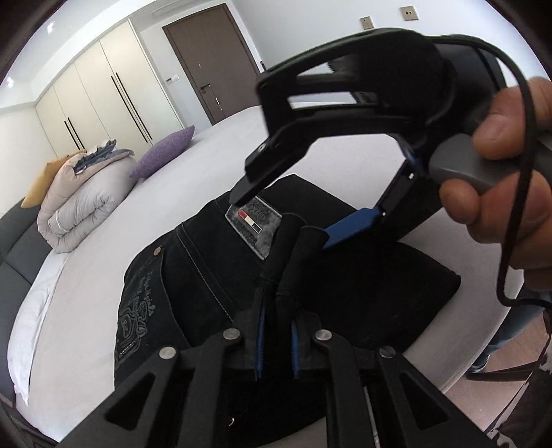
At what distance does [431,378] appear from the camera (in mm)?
86

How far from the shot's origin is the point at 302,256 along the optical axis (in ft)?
0.372

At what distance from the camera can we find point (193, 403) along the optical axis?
44 millimetres

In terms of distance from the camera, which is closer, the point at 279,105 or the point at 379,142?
the point at 279,105

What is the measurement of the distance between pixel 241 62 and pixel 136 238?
295.3 centimetres

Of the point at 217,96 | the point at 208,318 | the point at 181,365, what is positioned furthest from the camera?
the point at 217,96

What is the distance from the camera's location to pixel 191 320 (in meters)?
0.164

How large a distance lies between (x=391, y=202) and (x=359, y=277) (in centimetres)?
6.0

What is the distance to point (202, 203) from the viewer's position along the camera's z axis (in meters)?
0.377

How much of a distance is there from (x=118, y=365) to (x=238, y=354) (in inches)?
6.53

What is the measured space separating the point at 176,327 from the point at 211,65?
3126 mm

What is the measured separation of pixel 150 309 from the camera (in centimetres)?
17.8

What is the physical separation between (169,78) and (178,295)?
298.6 centimetres

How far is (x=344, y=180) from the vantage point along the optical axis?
268 millimetres

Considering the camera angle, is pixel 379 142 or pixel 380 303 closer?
pixel 380 303

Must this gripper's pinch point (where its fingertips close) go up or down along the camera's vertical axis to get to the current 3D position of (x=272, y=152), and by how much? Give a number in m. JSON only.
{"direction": "up", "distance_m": 0.075}

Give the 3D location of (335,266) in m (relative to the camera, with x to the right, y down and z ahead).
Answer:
(0.046, 0.021, 0.157)

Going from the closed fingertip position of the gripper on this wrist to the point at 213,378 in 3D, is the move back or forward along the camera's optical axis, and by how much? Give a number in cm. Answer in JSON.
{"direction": "back", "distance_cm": 7.4}

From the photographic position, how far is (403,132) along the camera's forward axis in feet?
0.258

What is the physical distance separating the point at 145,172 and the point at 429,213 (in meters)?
1.119

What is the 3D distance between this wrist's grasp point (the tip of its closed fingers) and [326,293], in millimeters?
42

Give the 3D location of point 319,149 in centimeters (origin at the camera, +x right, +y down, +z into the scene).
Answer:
(8.3, -16.5, 36.5)

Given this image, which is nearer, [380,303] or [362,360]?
[362,360]

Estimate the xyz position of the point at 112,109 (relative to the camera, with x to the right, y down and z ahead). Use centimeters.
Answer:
(-171.8, -136.8, 144.5)

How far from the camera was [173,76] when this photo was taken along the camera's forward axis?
1.915 m

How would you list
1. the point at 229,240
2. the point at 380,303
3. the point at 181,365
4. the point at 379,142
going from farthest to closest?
the point at 379,142
the point at 229,240
the point at 380,303
the point at 181,365

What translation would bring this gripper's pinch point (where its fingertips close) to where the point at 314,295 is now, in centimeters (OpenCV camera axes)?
(2.9, 0.6, 1.9)
